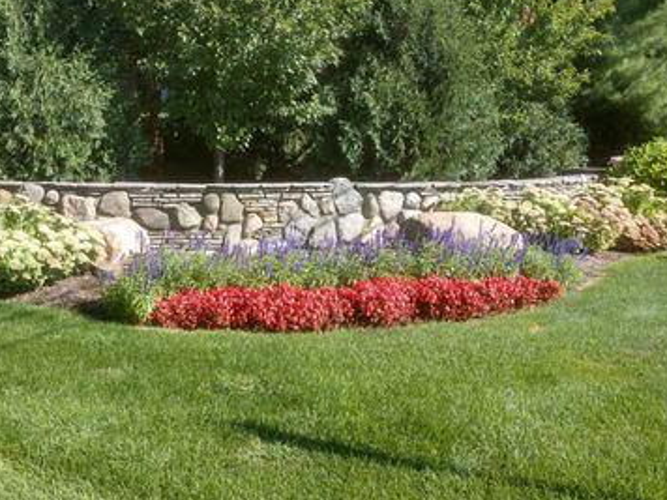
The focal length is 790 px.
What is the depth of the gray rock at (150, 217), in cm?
773.4
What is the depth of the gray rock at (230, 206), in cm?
785.9
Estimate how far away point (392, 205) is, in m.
8.320
